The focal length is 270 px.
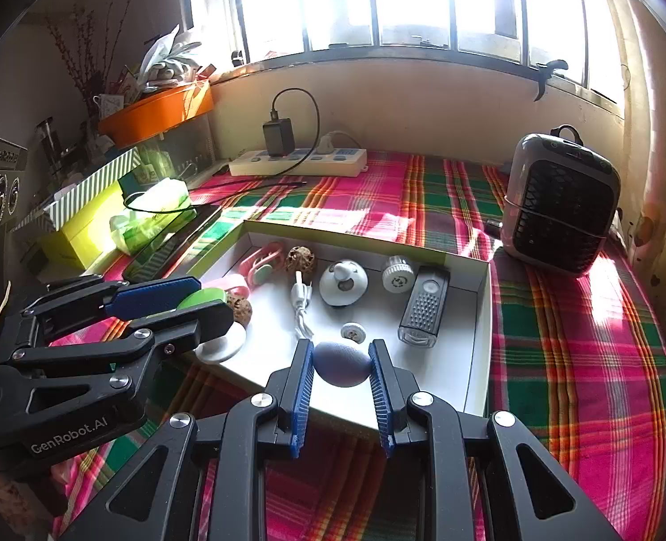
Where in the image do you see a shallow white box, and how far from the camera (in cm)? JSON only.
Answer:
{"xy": [482, 336], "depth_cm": 16.2}

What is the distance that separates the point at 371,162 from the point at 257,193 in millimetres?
206

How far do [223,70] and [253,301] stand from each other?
55.1cm

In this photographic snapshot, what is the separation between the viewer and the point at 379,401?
83mm

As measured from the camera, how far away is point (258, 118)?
1.686 feet

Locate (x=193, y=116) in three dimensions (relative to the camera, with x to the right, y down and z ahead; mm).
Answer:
(-281, -312, 436)

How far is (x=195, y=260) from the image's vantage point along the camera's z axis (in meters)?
0.292

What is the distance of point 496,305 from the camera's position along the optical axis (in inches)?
7.96

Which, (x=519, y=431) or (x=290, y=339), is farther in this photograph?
(x=290, y=339)

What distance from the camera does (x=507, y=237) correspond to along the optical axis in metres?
0.230

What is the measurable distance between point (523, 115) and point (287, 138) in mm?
435

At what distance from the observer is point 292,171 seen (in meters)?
0.436

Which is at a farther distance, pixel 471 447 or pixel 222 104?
pixel 222 104

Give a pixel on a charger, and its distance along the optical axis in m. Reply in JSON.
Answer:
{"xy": [278, 137], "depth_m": 0.427}

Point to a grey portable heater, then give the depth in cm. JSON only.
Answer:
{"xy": [560, 202], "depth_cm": 17.2}

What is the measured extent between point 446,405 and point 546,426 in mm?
135

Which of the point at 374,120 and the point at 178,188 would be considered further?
the point at 374,120

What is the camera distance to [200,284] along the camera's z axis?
0.488 ft

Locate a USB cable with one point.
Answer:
(301, 301)

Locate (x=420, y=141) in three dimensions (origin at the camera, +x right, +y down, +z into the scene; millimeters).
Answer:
(164, -246, 458)

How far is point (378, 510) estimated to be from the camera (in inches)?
4.17

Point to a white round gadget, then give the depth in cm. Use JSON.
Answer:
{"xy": [343, 283], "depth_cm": 21.1}

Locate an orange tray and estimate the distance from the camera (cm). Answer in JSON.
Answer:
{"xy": [158, 110], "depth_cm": 35.8}
